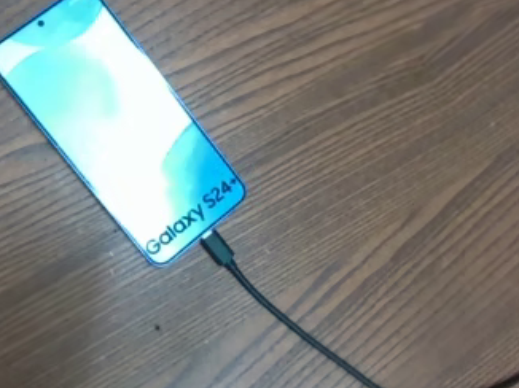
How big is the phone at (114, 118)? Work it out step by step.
Real span ≈ 15.7 cm
Endpoints: (35, 18), (204, 233)
Span in the image = √((204 − 35)² + (233 − 18)²) = 273 px
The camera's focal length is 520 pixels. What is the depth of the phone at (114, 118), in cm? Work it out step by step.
Depth = focal length × real span / span in the image = 520 × 15.7 / 273 = 29.9 cm
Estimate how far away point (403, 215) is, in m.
0.360
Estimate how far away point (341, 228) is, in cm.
34.8
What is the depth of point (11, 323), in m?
0.299
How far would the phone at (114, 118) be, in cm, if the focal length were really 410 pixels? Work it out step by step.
Depth = focal length × real span / span in the image = 410 × 15.7 / 273 = 23.6 cm
